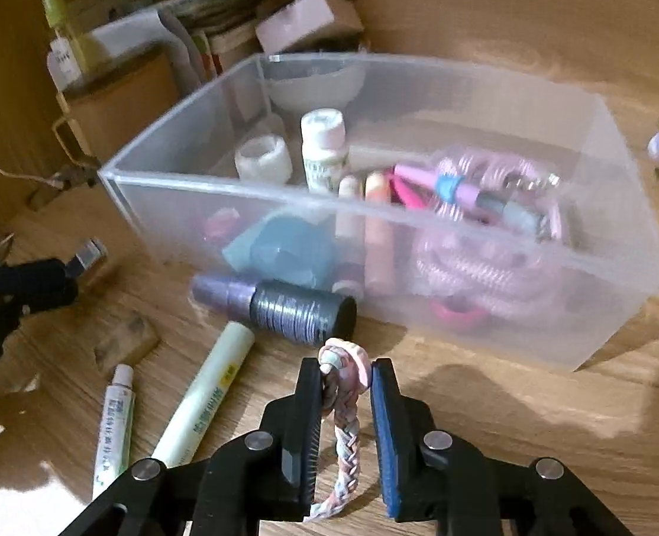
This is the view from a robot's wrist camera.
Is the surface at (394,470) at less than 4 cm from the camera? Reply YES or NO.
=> NO
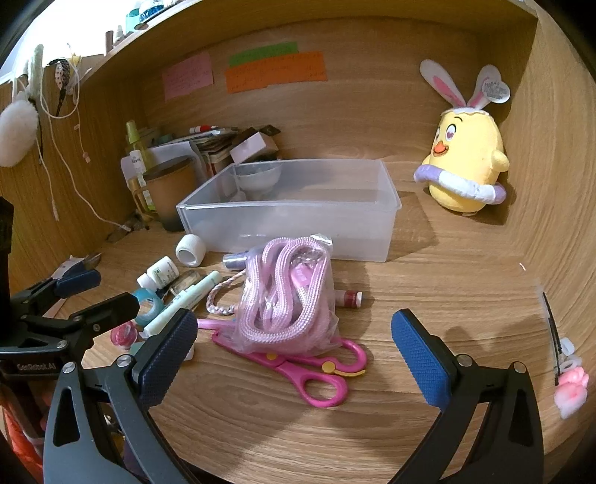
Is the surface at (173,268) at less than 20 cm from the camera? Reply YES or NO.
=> NO
